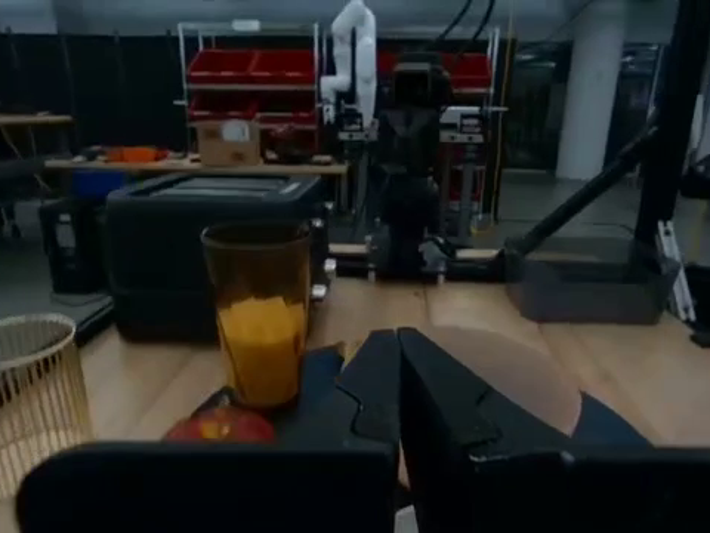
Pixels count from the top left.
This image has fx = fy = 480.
farther from viewpoint the surface at (28, 30) vs the surface at (12, 227) = surface at (28, 30)
farther item, the surface at (122, 39) vs the surface at (176, 233) = surface at (122, 39)
the surface at (259, 268) depth from viewpoint (metres) = 0.36
deeper object, the surface at (17, 203) vs the surface at (55, 54) = surface at (55, 54)
Distance (the surface at (17, 203), the surface at (122, 39)) (metres) = 1.77
